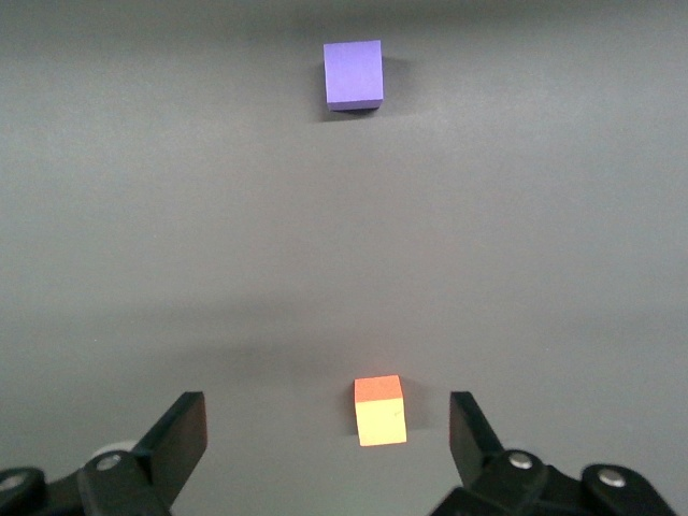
how far away is the surface at (x=102, y=214) from the camera in this shot
In millimetres, please. -> 526
how far away is the surface at (x=412, y=487) from the camera in this shot
In millimetres, please. -> 600
how far away is the surface at (x=48, y=474) from the camera in this shot
In millimetres, please. -> 601
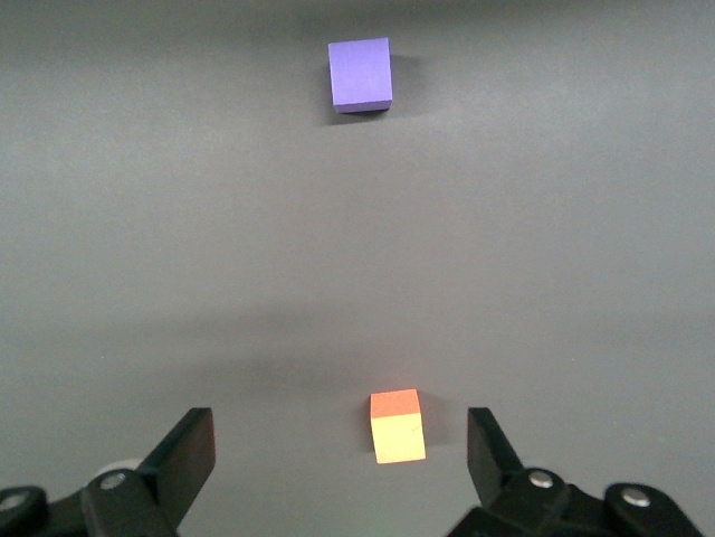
how far away is the surface at (x=189, y=59) from the camera in this shot
In millimetres, please. -> 486
how far away is the surface at (x=11, y=285) from the camera in this shot
In millimetres, please. -> 546
how far away is the surface at (x=21, y=95) from the camera in this shot
In millimetres, please. -> 498
